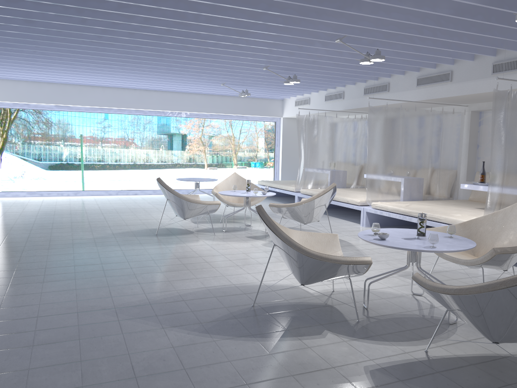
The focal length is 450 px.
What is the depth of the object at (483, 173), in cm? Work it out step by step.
Endpoints: (482, 161), (482, 183)
True size ~ 30.1 cm
Size in pixels = 183 - 161 = 22 px
Distance from the camera = focal length * true size / size in pixels = 450 * 30.1 / 22 = 615.7 cm
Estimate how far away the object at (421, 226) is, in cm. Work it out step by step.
Endpoints: (422, 212), (421, 236)
True size ~ 17.6 cm
Size in pixels = sqrt((422 - 421)**2 + (236 - 212)**2) = 24 px
Distance from the camera = focal length * true size / size in pixels = 450 * 17.6 / 24 = 330.0 cm
